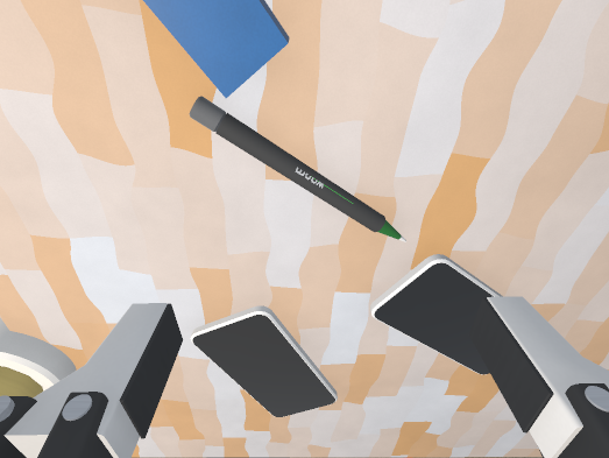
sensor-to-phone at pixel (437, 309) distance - 23.0cm.
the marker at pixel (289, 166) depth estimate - 16.1cm.
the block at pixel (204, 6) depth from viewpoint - 10.2cm.
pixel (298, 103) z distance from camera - 15.4cm.
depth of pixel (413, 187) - 18.2cm.
